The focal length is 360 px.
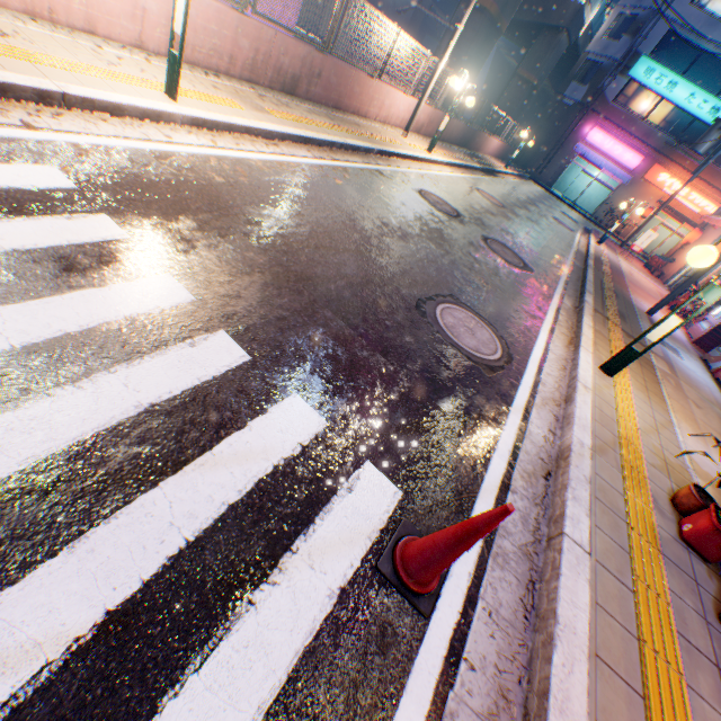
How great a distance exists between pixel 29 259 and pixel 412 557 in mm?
3118

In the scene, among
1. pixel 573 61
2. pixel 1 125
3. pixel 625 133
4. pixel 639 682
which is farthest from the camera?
pixel 573 61

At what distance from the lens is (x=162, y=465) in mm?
1928

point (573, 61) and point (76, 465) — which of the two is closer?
point (76, 465)

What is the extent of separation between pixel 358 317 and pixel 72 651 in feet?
10.2

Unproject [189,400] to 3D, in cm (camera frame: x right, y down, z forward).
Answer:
(-107, 25, 226)

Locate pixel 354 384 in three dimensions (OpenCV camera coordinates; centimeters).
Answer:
(-5, 21, 306)

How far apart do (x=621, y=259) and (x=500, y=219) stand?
37.2 feet

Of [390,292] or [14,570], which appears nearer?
[14,570]

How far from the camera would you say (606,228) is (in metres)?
30.9

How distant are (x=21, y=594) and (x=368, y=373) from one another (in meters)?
2.45

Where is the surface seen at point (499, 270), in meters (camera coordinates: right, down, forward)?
(2.89, -1.86, 7.50)

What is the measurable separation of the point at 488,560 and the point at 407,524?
2.15ft

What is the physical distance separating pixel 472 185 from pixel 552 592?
14.5m

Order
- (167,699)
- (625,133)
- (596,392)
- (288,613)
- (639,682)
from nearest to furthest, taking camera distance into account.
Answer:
(167,699), (288,613), (639,682), (596,392), (625,133)

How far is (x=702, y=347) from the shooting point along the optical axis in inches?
424

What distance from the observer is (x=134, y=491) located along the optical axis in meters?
1.79

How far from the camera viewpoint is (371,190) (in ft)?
23.5

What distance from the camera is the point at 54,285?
7.79 ft

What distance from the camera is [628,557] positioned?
284 centimetres

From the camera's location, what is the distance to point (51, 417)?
1.84 meters

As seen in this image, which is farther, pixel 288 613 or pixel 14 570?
pixel 288 613

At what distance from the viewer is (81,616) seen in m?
1.42
